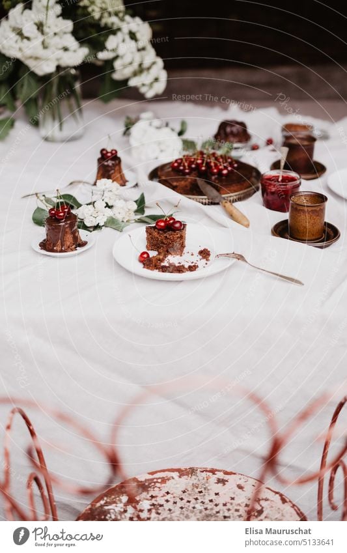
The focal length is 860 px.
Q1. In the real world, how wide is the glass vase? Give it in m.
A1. 0.11 m

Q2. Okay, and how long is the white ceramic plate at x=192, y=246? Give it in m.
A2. 0.21 m

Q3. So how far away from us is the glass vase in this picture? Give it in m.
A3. 2.20 m

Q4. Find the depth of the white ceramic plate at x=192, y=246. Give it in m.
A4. 1.55 m

